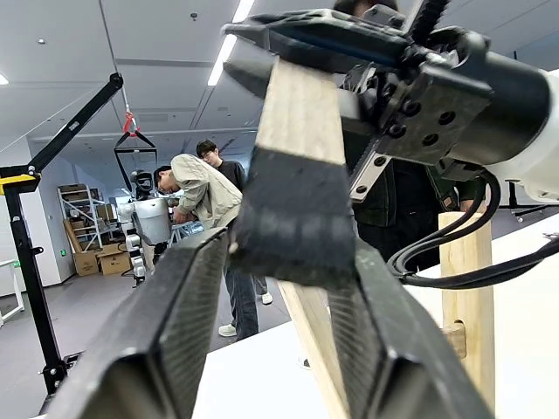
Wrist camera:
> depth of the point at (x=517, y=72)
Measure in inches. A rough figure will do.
Around 5 in.
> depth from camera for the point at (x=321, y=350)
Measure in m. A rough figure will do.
Depth: 0.18 m.
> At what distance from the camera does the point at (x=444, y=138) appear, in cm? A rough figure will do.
It's roughly 14 cm from the lens.
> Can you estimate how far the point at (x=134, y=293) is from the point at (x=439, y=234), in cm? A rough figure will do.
22 cm
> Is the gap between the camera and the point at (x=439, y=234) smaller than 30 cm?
yes
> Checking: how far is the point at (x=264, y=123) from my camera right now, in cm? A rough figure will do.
Around 10 cm.
